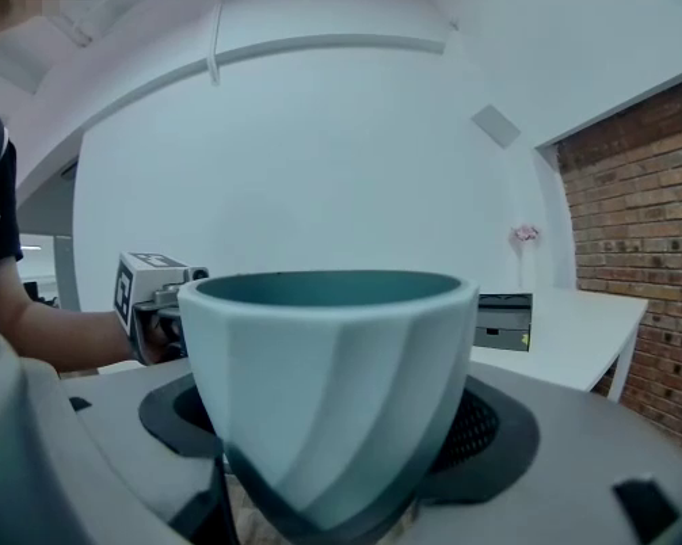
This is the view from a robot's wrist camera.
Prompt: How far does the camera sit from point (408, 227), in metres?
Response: 0.754 metres

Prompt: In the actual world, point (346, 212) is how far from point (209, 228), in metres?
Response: 0.528 metres

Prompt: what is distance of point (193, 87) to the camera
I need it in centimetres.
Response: 59.6 centimetres

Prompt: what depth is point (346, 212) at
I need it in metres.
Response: 0.726 metres

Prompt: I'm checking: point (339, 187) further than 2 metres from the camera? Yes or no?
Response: No

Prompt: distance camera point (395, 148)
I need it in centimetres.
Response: 71.8 centimetres

